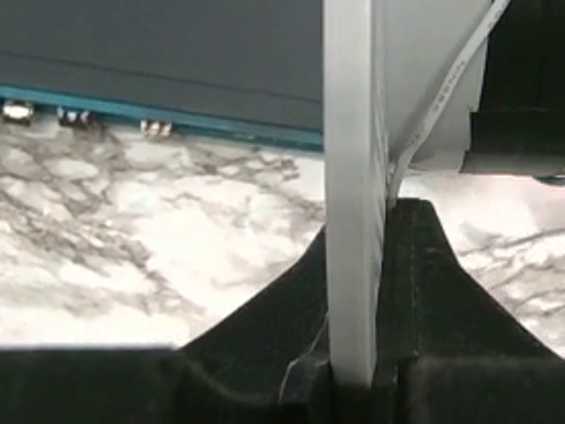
camera-to-point at (272,51) distance - 41.1 centimetres
deeper of the point at (480,21) and the point at (353,351) - the point at (480,21)
the point at (510,21) distance from viewpoint - 11.2 centimetres
camera-nearest of the point at (147,153) and the point at (392,290) - the point at (392,290)
the point at (517,219) depth estimate - 45.4 centimetres
